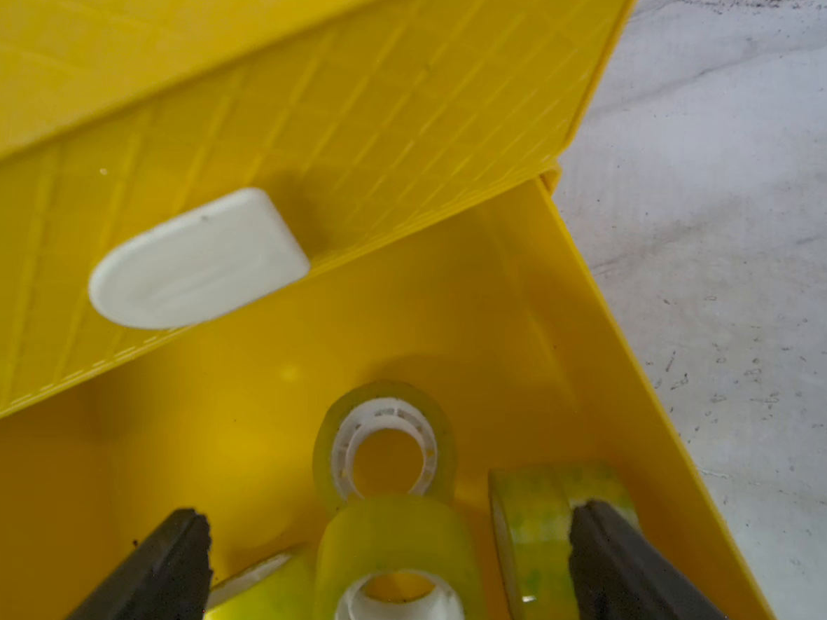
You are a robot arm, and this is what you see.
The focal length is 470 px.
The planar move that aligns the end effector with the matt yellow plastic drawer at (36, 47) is 2.1 inches to the left and 3.3 inches up.
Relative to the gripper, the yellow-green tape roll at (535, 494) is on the right.
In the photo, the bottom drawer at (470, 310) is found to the right of the gripper.
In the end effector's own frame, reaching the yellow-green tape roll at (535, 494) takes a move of 1.7 inches to the right, 1.3 inches down and 1.4 inches forward.
